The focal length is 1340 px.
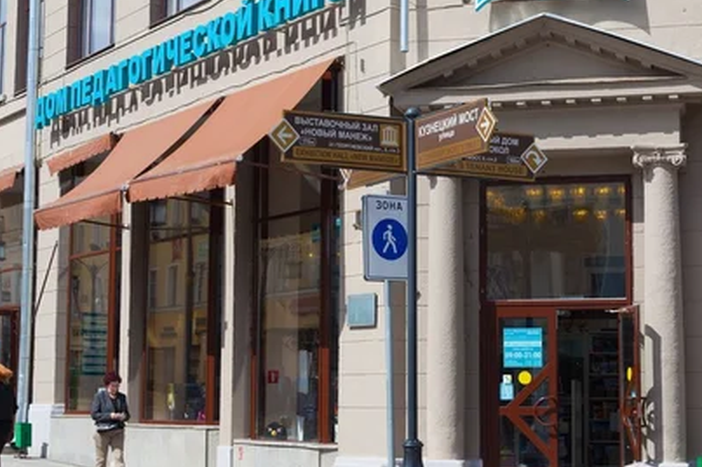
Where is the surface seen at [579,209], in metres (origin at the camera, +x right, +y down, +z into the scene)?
(2.69, -0.28, 15.72)

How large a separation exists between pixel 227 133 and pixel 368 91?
2.12 metres

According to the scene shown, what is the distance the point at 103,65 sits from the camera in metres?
22.7

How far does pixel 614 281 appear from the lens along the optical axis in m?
15.5

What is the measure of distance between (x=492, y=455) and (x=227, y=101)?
642cm

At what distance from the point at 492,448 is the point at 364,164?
14.8 ft

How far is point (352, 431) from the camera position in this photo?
16.2 m

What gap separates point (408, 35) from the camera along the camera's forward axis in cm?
1619

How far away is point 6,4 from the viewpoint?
90.0ft

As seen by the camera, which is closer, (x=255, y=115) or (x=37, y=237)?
(x=255, y=115)

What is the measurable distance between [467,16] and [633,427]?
5.23 meters

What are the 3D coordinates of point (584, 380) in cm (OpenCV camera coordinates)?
(298, 188, 1701)

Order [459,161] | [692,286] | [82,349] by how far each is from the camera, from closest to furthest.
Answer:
[459,161], [692,286], [82,349]

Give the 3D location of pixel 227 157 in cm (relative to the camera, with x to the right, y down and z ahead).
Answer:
(-152, -93, 1655)

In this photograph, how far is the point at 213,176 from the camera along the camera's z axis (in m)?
16.6

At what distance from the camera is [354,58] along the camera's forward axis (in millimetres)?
16790

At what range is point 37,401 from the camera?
2430 cm

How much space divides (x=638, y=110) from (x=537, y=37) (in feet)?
4.75

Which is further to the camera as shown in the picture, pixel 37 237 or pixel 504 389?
pixel 37 237

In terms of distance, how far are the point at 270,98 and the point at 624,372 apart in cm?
574

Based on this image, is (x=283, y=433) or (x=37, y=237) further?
(x=37, y=237)

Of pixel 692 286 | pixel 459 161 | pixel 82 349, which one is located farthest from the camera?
pixel 82 349

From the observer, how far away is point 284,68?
17982 mm
